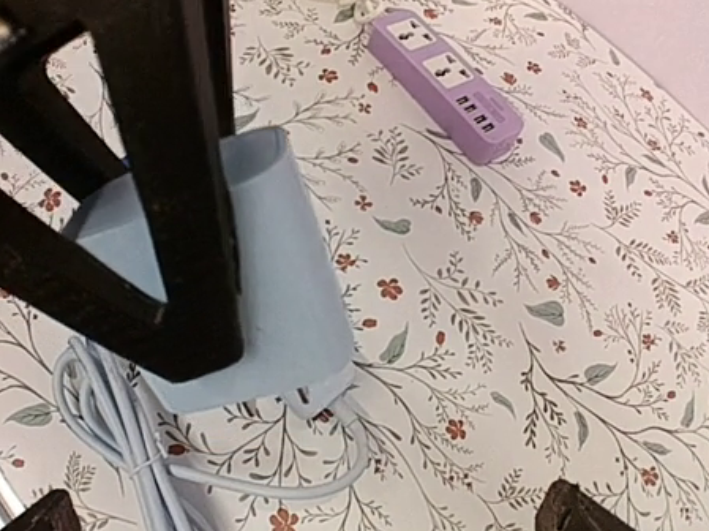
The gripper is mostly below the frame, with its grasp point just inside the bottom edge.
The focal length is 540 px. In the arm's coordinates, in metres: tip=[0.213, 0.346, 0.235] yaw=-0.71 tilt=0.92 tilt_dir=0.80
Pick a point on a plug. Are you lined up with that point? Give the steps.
Plug: pixel (480, 122)
Where the gripper would land if lowered vertically: (277, 514)
Offset right in the picture: about 0.158 m
Offset up in the picture: about 0.275 m
Picture right, in the arm's axes = (cos(yaw), sin(yaw)) = (cos(-0.71), sin(-0.71)) = (0.758, -0.652)
Picture up, in the arm's axes = (-sin(yaw), cos(yaw)) = (0.652, 0.758)
Move = offset right * picture right + offset up * picture up = 0.158 * (0.758, -0.652) + 0.275 * (0.652, 0.758) = (0.299, 0.105) m
New position = tip + move = (0.213, 0.346) + (0.299, 0.105) = (0.512, 0.451) m
Distance to move = sqrt(0.299^2 + 0.105^2) = 0.317 m
Lined up (within 0.02 m)? 0.317 >= 0.02, so no
